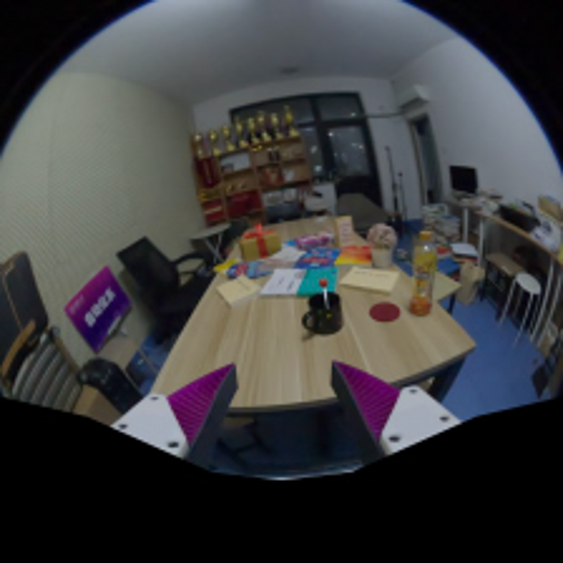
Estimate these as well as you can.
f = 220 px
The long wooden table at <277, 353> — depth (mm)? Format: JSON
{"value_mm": 508}
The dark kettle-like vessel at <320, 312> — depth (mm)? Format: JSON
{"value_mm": 513}
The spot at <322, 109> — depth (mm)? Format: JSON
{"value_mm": 2915}
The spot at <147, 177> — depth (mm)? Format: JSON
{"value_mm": 1927}
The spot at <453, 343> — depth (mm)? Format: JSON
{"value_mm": 368}
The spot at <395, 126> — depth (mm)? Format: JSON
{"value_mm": 2892}
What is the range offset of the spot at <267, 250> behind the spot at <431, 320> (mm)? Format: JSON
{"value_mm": 678}
